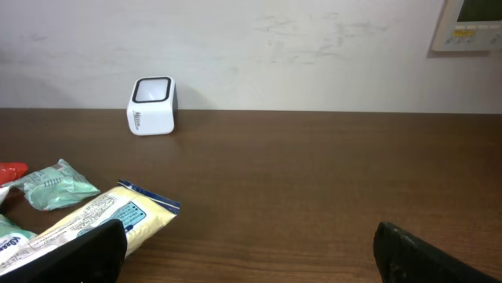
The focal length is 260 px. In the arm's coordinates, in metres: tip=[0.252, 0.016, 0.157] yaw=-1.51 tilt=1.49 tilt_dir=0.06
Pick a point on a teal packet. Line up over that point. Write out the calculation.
Teal packet: pixel (55, 187)
Where the gripper would land: below the picture
Error right in the picture ≈ -0.265 m
Error up in the picture ≈ 0.199 m
Picture right, in the arm's axes = (cos(yaw), sin(yaw)) = (cos(-1.51), sin(-1.51)) = (0.061, -0.998)
Picture up, in the arm's axes = (-sin(yaw), cos(yaw)) = (0.998, 0.061)
Move = error right × picture right + error up × picture up = -0.265 × (0.061, -0.998) + 0.199 × (0.998, 0.061) = (0.182, 0.277) m
Goal = tip + move = (0.252, 0.016) + (0.182, 0.277) = (0.434, 0.293) m
Length of the move = √(0.182² + 0.277²) = 0.331 m
Lined up before the move (within 0.02 m)? 0.331 ≥ 0.02, so no
